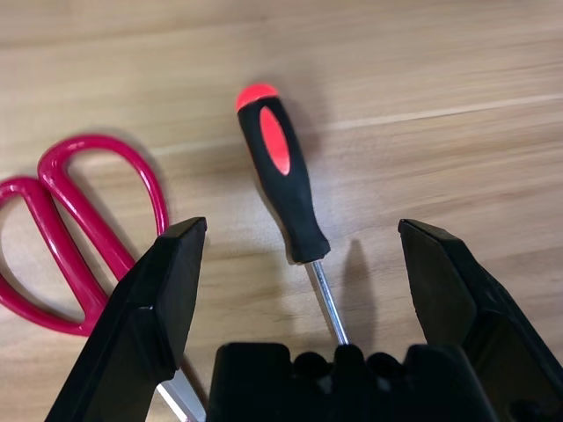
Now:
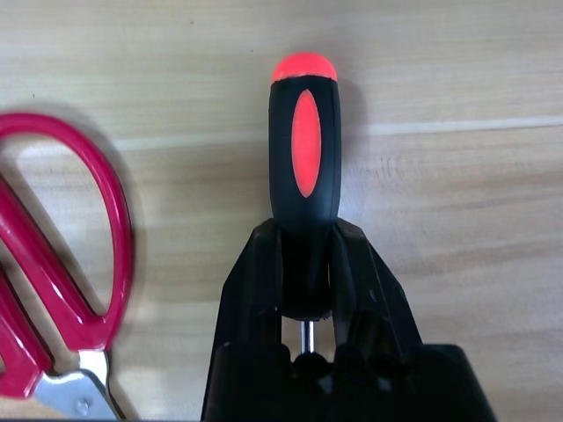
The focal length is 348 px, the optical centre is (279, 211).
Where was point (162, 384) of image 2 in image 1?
[197, 324]
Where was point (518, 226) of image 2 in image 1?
[451, 185]
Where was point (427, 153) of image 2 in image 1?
[377, 139]
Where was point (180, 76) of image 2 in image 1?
[195, 100]
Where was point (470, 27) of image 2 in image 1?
[398, 49]
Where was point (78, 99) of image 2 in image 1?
[124, 123]
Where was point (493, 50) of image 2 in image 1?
[416, 63]
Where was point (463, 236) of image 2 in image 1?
[410, 196]
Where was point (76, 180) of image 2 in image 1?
[125, 180]
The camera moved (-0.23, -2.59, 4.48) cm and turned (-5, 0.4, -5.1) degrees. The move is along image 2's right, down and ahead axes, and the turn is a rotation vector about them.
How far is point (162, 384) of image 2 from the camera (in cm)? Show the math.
Same point in image 1: (197, 324)
Lens distortion: small
Without the rotation = (197, 324) rotated by (5, -0.4, 5.1) degrees = (188, 284)
Parallax in y = 284 - 384 = -100 px
Pixels from centre = 284 - 211 = 73 px
Depth = (focal length · move down - pixels from centre · move ahead) / parallax = (348 · (-2.59) - 73 · 4.48) / (-100) = (-901.32 - 327.04) / (-100) = -1228.36 / (-100) = 12.3 cm
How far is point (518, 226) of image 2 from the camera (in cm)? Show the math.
Same point in image 1: (451, 185)
Lens distortion: small
Without the rotation = (451, 185) rotated by (5, -0.4, 5.1) degrees = (452, 170)
Parallax in x = 452 - 518 = -66 px
Pixels from centre = 452 - 279 = 173 px
Depth = (focal length · move right - pixels from centre · move ahead) / parallax = (348 · (-0.23) - 173 · 4.48) / (-66) = (-80.04 - 775.04) / (-66) = -855.08 / (-66) = 13.0 cm
